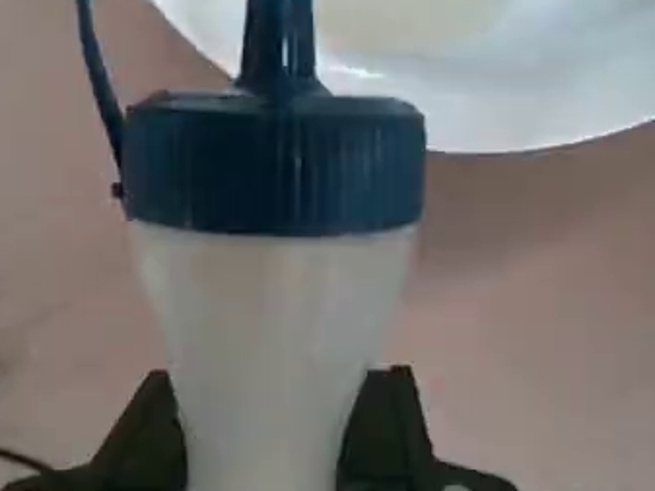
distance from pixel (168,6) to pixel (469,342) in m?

0.212 metres.

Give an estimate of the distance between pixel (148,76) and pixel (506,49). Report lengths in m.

0.111 metres.

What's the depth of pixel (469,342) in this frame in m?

0.340 metres.

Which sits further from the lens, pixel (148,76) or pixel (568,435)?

Pixel (568,435).

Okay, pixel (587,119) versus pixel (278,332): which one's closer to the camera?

Pixel (278,332).

